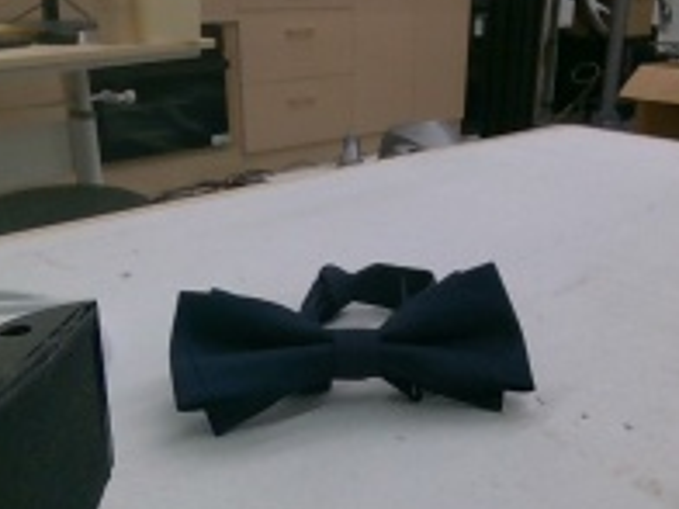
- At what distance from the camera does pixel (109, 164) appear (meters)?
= 2.766
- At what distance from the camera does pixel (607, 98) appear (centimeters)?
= 363.6
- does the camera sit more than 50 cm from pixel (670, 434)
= no
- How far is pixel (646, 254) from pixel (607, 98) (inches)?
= 138.0
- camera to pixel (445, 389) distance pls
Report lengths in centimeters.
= 24.9
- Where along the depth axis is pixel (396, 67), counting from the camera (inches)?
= 134.3
